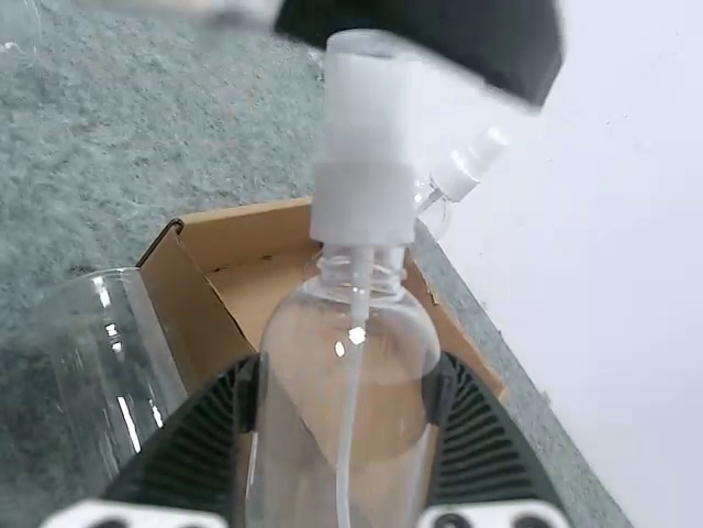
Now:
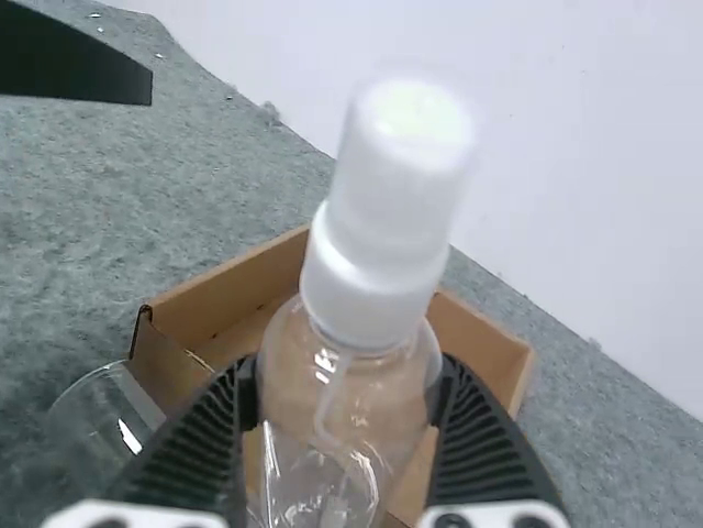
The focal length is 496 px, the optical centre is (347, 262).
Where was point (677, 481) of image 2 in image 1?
out of view
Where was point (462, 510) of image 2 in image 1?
on the gripper
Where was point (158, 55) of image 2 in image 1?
out of view
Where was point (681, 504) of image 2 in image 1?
out of view
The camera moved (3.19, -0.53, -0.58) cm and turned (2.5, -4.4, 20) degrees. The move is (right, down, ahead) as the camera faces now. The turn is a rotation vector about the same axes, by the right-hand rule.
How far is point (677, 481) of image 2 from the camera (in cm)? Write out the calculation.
Same point in image 1: out of view, so can't triangulate
Estimated depth ≈ 36.1 cm
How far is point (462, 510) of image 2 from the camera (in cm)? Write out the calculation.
Same point in image 1: it moves with the camera, so can't triangulate
Estimated depth ≈ 7.8 cm
